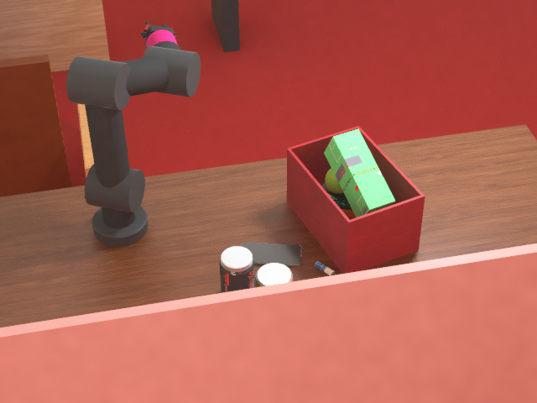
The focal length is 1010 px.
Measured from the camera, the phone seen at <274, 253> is 2.4 metres away.
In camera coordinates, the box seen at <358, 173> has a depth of 2.3 metres.
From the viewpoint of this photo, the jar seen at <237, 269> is 2.2 metres away.
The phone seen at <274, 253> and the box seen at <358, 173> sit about 0.3 metres from each other.
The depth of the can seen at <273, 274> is 2.3 metres.
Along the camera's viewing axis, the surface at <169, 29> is 2.4 metres out.
